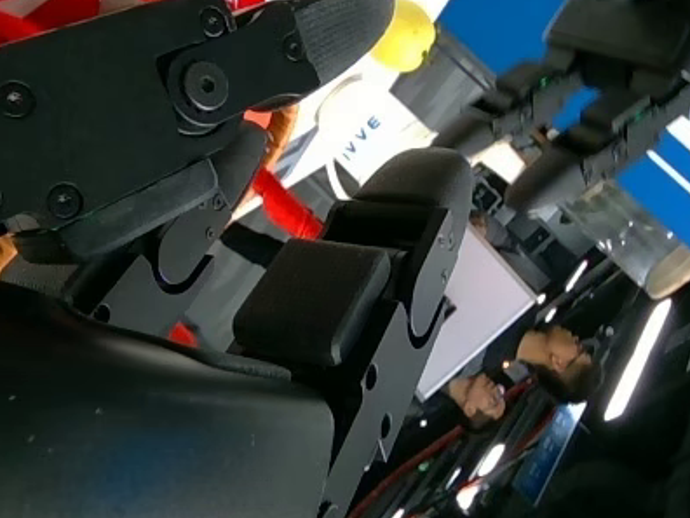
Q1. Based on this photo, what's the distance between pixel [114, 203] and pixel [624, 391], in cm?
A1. Somewhere around 511.3 centimetres.

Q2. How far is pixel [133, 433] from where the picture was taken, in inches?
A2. 2.6 inches, roughly.

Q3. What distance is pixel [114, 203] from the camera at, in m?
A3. It's roughly 0.081 metres from the lens.

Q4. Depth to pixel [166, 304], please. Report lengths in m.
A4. It's about 0.125 metres away.

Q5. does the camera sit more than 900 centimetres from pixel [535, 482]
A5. no

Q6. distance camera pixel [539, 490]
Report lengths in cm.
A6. Maybe 460.4 centimetres.

